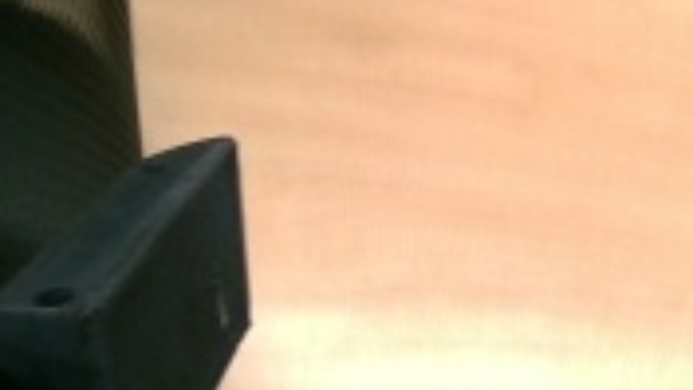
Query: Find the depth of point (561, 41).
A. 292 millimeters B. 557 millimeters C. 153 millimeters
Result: A. 292 millimeters
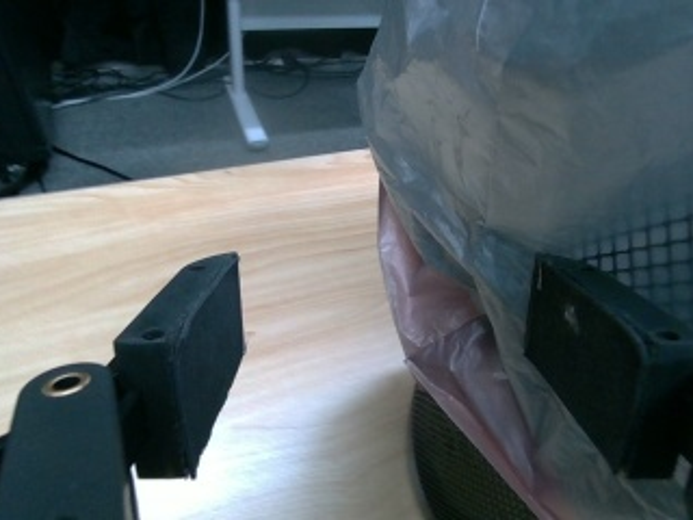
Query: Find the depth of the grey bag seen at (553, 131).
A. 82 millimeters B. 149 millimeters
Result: A. 82 millimeters
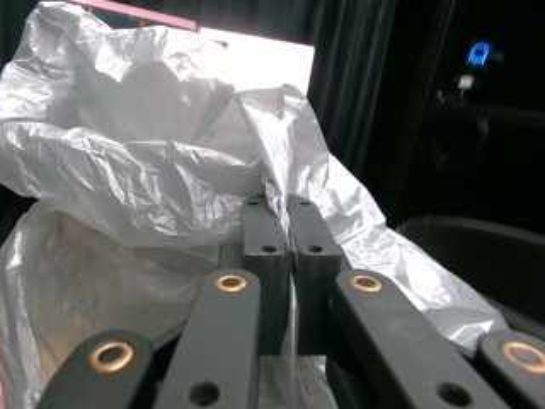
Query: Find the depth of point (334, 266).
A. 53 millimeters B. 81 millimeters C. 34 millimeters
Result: B. 81 millimeters
